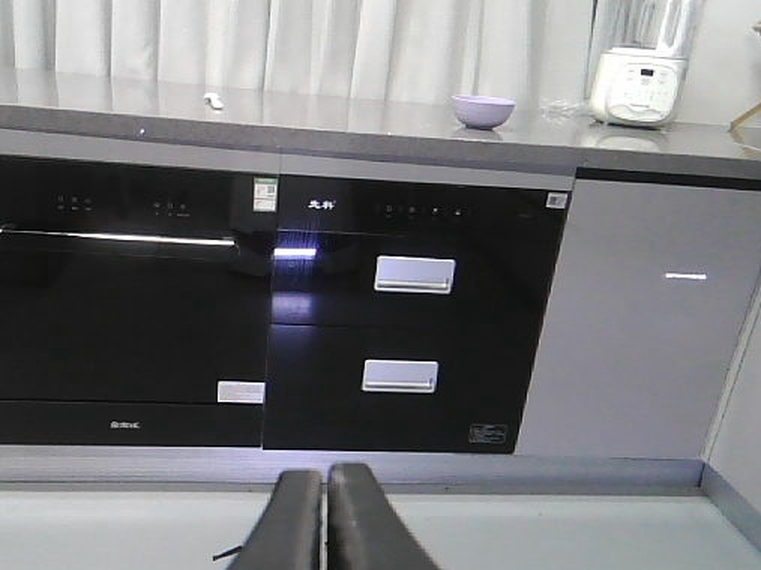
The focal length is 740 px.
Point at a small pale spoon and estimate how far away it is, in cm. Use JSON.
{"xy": [213, 102], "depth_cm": 155.3}
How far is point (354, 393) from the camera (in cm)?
163.7
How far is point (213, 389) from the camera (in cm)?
159.4
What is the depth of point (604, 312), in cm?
161.1
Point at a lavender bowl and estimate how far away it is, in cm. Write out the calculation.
Location: (485, 110)
Edge pixels: (455, 111), (510, 115)
Size in pixels = √((510 - 455)² + (115 - 111)²) = 55 px
Physical size ≈ 11.3 cm
Depth = focal length · physical size / size in pixels = 740 · 11.3 / 55 = 152.0 cm
